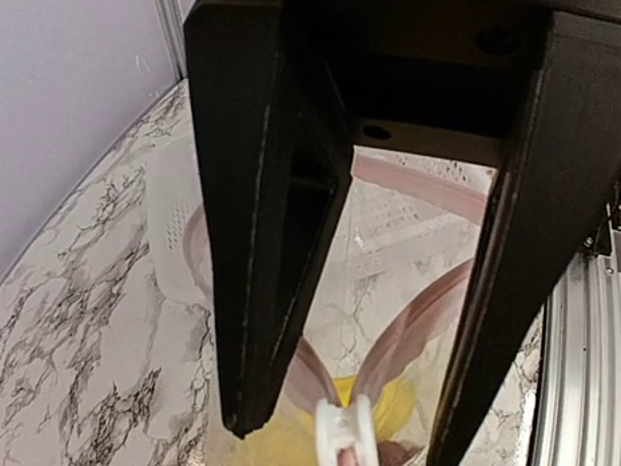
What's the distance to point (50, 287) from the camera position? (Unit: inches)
21.5 inches
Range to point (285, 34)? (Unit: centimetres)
6.8 centimetres
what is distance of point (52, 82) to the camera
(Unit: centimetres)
60.8 centimetres
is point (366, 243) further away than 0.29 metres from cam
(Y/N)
Y
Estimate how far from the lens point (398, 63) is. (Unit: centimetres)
9.4 centimetres
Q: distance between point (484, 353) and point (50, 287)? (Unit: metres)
0.617 metres
